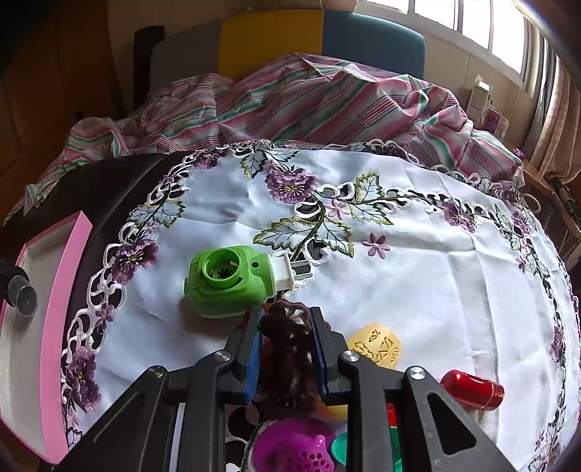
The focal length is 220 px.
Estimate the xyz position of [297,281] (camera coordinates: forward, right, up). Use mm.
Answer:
(184, 10, -24)

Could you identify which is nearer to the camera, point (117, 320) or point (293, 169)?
point (117, 320)

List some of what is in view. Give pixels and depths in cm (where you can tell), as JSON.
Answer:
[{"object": "embroidered white cloth", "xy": [418, 276], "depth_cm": 18.5}, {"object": "red cylinder", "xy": [472, 390]}, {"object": "dark brown figurine", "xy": [290, 341], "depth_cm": 10.4}, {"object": "yellow carved die", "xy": [375, 346], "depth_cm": 12.8}, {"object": "box", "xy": [65, 276]}]

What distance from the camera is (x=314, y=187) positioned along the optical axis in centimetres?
25.5

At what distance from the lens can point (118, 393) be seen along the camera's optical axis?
0.112 metres

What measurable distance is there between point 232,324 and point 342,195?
0.606ft

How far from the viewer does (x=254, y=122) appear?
467 mm

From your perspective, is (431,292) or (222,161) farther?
(222,161)

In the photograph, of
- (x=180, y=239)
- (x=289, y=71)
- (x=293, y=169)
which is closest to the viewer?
(x=180, y=239)

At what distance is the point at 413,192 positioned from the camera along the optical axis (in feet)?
0.847

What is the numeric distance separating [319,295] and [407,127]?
0.369m

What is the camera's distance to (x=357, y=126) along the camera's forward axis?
1.177 feet

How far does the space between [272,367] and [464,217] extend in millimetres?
307

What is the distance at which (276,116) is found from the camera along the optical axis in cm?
43.6

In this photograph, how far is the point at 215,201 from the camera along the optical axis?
0.240 metres

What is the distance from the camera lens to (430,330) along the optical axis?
0.503ft

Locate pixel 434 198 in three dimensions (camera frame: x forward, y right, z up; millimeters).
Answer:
(253, 207, 76)

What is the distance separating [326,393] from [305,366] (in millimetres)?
51
